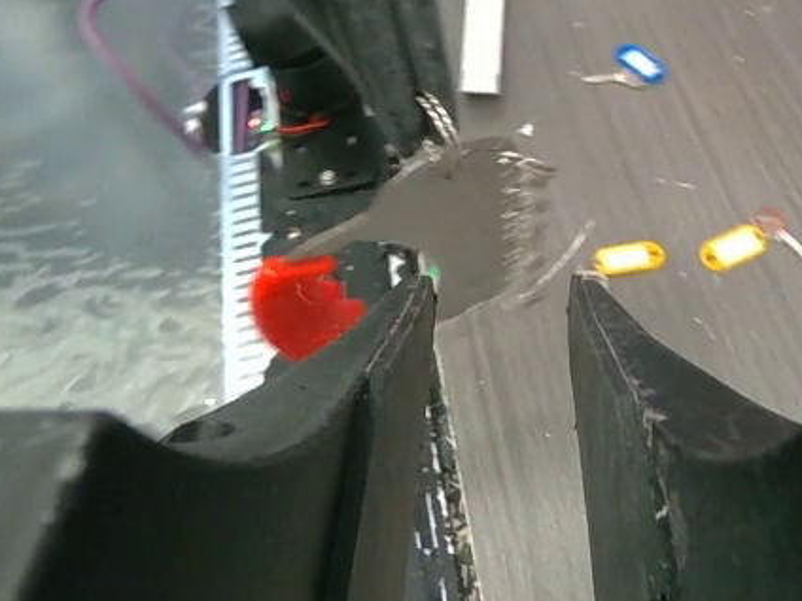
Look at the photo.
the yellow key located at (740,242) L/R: Right.
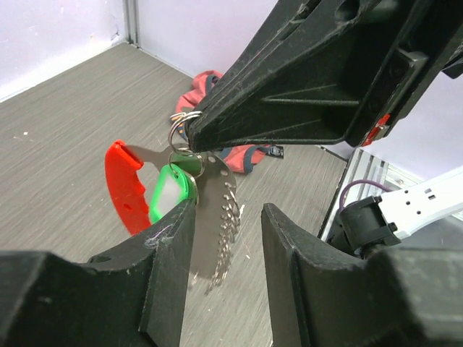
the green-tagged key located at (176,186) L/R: Left.
